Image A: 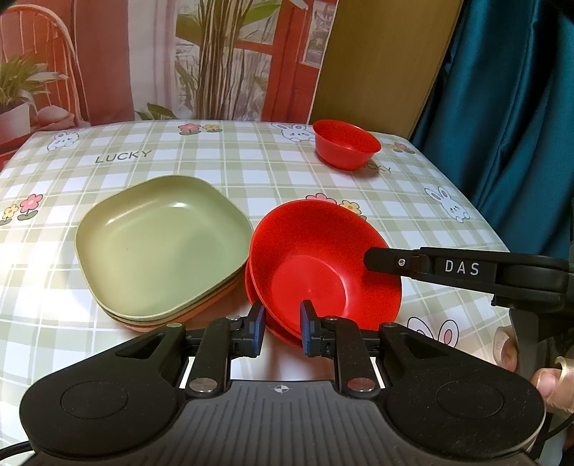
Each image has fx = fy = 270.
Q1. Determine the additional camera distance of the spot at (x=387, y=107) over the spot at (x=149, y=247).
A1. By about 13.8 inches.

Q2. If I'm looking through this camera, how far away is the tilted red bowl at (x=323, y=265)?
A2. Estimated at 8.3 inches.

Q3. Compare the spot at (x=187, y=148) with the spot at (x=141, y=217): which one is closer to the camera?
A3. The spot at (x=141, y=217) is the nearer one.

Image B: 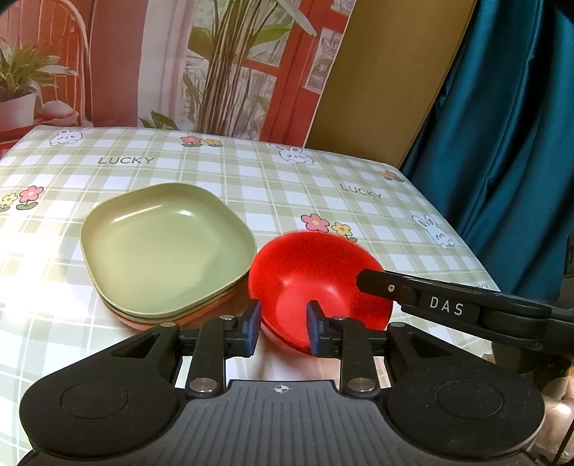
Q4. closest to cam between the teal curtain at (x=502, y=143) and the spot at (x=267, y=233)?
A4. The spot at (x=267, y=233) is the nearer one.

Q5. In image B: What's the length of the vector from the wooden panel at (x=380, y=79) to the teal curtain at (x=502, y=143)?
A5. 12.9 inches or so.

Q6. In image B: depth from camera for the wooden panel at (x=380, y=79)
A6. Maybe 20.4 inches.

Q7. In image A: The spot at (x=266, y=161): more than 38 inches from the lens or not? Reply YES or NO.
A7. NO

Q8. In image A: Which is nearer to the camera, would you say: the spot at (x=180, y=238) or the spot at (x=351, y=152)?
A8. The spot at (x=180, y=238) is in front.

